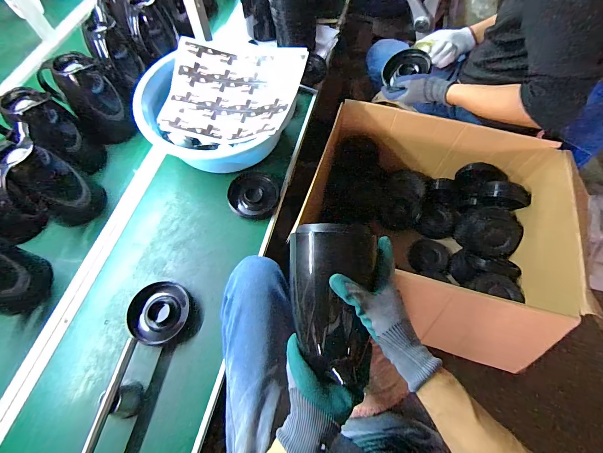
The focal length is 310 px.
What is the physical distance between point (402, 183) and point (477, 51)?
1.358 ft

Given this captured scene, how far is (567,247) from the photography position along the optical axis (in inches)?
27.15

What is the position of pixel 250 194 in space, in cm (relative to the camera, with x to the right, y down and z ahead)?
(-12.3, -7.7, 73.6)

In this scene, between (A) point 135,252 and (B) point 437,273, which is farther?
(B) point 437,273

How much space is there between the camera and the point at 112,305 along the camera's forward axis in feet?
2.09

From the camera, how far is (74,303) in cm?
63.6

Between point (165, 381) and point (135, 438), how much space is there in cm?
9.5

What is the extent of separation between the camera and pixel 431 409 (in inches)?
14.18

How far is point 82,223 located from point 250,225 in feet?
1.29

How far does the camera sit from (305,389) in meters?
0.39

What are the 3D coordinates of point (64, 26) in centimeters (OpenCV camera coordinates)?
(-79.5, -66.8, 101.4)

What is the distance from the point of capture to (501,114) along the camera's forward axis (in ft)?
2.13

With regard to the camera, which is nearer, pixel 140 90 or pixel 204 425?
pixel 204 425

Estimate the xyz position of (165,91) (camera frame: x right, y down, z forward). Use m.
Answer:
(-0.342, -0.337, 0.760)

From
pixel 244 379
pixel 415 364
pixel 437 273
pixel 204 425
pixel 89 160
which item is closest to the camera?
pixel 415 364

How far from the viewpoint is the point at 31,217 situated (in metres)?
0.64

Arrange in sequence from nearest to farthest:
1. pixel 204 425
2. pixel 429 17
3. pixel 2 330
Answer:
1. pixel 204 425
2. pixel 2 330
3. pixel 429 17

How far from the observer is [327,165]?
980mm

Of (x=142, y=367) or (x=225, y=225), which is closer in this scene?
(x=142, y=367)

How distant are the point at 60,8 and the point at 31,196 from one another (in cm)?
101.6

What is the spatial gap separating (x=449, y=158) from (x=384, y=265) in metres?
0.68

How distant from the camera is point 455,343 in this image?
27.39 inches

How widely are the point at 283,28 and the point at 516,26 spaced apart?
23.57 inches
